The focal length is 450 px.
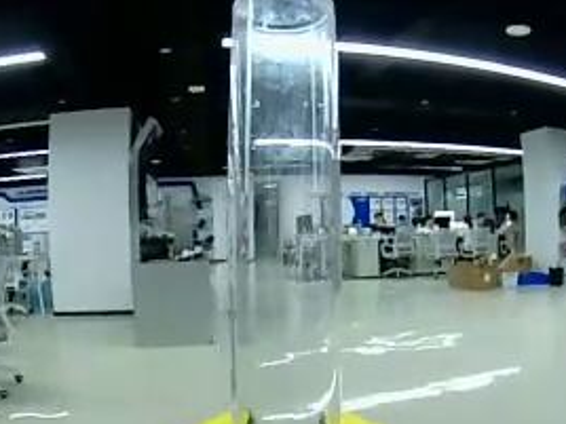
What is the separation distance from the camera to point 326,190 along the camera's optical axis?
91mm

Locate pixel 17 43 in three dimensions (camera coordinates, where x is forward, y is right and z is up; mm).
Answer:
(3278, -2355, 1557)

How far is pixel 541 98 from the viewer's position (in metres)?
4.953

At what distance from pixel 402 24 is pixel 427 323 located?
2.853 metres

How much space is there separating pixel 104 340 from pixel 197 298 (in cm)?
103.6

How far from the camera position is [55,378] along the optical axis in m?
2.704

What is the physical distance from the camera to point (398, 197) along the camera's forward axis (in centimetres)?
626.1

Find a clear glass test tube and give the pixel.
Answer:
[279,247]

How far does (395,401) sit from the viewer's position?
2.370 meters

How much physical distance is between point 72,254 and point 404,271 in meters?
4.514

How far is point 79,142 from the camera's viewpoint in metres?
4.752

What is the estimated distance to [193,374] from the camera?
2980 millimetres

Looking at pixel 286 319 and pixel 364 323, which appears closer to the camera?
pixel 286 319

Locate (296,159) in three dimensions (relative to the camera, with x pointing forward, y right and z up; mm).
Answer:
(91, 3, 11)

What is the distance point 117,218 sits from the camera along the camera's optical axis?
476.8 cm

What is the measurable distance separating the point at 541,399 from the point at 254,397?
280.4 centimetres

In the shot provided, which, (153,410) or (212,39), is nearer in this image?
(153,410)
